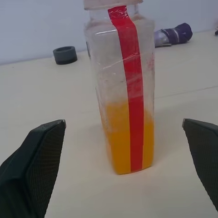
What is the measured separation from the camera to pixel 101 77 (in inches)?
5.14

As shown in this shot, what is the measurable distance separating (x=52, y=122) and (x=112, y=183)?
10.0 cm

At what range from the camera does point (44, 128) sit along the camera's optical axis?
0.083 meters

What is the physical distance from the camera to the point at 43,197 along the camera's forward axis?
0.071m

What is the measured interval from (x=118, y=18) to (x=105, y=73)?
36 mm

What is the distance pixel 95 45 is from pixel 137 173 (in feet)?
0.404

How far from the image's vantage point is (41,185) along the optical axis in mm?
69

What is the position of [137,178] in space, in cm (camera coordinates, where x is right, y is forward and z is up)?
(2.6, 16.8, -6.5)

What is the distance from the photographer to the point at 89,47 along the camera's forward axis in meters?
0.126

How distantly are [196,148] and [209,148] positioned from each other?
11 mm

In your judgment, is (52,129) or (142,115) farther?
(142,115)

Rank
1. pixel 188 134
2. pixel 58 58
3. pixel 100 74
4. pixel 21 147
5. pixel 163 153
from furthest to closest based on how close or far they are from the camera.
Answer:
pixel 58 58
pixel 163 153
pixel 100 74
pixel 188 134
pixel 21 147

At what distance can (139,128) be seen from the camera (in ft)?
0.493

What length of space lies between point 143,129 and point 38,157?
10.0cm

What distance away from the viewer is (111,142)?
0.157m

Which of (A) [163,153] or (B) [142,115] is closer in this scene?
(B) [142,115]

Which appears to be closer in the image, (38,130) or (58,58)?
(38,130)

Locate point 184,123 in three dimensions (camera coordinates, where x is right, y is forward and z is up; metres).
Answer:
(0.044, 0.104, -0.009)

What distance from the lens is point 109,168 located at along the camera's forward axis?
0.183 meters

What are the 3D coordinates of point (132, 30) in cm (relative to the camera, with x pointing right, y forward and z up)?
(1.5, 11.4, 5.0)

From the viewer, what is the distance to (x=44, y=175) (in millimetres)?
72

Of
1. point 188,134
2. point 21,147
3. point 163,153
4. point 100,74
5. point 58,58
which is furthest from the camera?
point 58,58

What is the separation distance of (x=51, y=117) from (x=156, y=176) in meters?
0.182
